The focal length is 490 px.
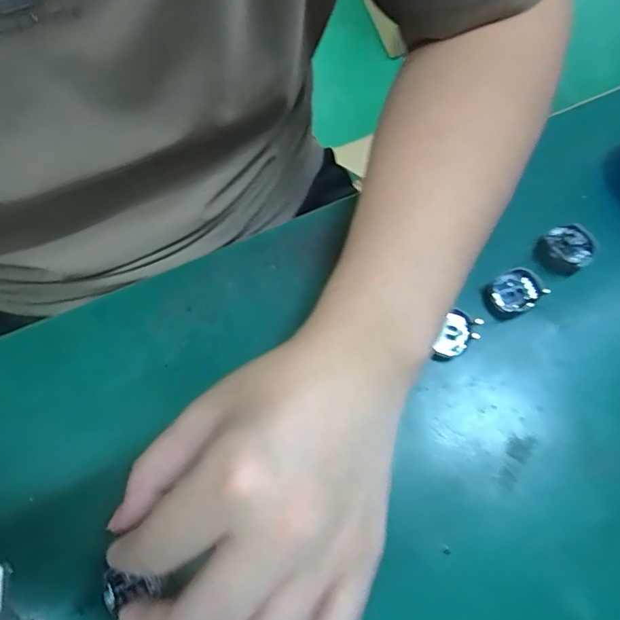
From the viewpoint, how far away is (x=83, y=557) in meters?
0.238

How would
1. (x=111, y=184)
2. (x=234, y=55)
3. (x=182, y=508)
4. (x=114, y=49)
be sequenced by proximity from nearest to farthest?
(x=182, y=508) < (x=114, y=49) < (x=234, y=55) < (x=111, y=184)

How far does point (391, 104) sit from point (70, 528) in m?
0.284

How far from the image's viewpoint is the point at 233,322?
0.278 meters

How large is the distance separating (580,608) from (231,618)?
0.612ft

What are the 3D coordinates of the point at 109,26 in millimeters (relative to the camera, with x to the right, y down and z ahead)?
(-81, -115, 198)

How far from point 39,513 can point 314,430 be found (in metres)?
0.157

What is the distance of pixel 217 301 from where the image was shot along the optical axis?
0.282 meters

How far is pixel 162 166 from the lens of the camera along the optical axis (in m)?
0.279

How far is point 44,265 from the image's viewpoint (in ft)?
0.954

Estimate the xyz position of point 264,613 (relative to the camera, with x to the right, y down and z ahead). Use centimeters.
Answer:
(-1.5, 10.2, 16.4)

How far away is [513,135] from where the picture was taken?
25.9 cm

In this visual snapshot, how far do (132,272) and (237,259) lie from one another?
84mm

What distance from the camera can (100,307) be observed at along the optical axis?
267 mm

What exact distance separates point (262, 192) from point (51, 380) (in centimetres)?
18.5

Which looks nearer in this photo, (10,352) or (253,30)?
(253,30)

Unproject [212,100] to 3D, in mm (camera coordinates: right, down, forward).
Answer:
(-50, -107, 249)

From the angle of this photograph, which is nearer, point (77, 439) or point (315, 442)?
point (315, 442)

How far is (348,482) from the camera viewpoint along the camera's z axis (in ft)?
0.599

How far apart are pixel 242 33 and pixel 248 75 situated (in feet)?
0.084

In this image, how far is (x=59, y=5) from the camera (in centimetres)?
18.6

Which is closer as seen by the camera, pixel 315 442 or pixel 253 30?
pixel 315 442

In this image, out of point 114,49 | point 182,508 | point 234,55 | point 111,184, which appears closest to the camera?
point 182,508
